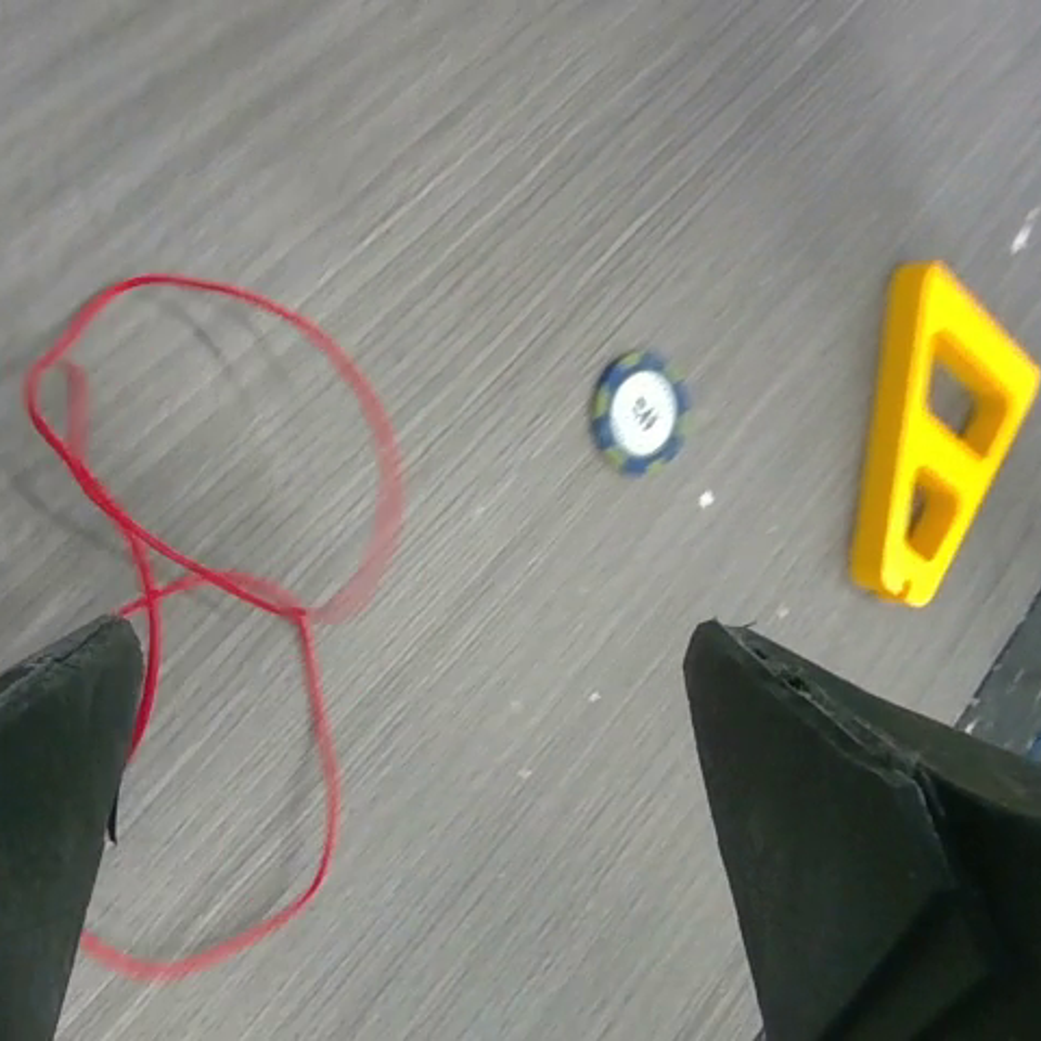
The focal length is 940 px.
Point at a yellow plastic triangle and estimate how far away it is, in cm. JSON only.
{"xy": [933, 465], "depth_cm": 37.5}
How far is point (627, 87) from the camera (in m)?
0.30
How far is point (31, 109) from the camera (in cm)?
20.8
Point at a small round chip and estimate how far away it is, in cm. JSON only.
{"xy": [638, 402], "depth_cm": 30.6}
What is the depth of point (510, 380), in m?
0.28
